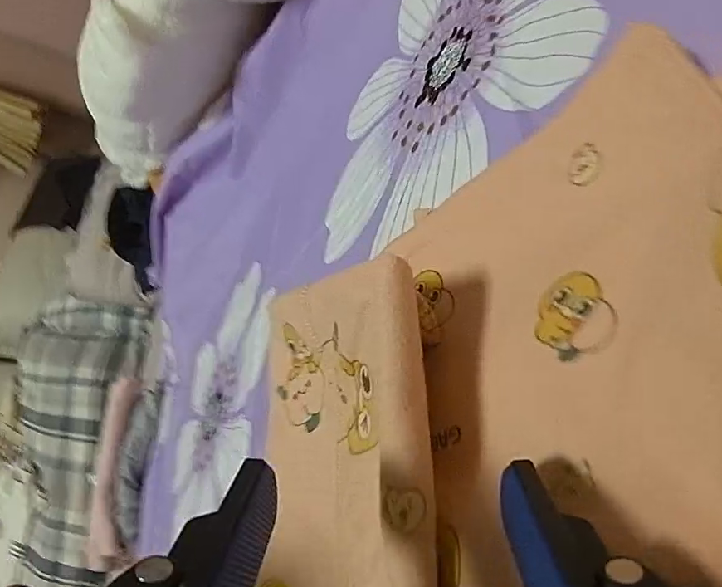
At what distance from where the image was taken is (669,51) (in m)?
0.12

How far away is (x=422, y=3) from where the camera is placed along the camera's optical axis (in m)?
0.32

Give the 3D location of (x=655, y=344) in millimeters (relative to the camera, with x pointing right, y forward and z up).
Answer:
(69, 105, -11)

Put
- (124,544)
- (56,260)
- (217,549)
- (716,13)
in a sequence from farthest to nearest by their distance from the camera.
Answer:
(56,260) → (124,544) → (716,13) → (217,549)

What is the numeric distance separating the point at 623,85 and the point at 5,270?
1.57 m

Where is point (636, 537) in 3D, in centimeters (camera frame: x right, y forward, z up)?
(6.0, 9.1, -5.3)

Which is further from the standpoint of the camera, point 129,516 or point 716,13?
point 129,516

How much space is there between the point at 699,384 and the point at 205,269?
547mm

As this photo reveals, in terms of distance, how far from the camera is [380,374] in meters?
0.16

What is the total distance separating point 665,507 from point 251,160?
20.83 inches

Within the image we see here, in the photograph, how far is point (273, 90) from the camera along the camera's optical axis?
0.49m

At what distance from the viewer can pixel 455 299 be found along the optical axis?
0.18 m

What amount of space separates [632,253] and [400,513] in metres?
0.10

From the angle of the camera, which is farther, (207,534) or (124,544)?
(124,544)

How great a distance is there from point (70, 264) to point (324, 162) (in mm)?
891

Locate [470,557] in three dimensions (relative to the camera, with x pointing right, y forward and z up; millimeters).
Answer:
(30, 124, -72)

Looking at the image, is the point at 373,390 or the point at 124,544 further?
the point at 124,544

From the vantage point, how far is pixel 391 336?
0.518 ft

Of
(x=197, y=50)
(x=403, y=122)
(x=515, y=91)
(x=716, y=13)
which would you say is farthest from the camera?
(x=197, y=50)

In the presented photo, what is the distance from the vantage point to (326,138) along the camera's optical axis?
0.40 meters

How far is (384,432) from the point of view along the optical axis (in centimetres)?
15.1

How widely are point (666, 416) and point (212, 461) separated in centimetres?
37.7

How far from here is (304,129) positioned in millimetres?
449
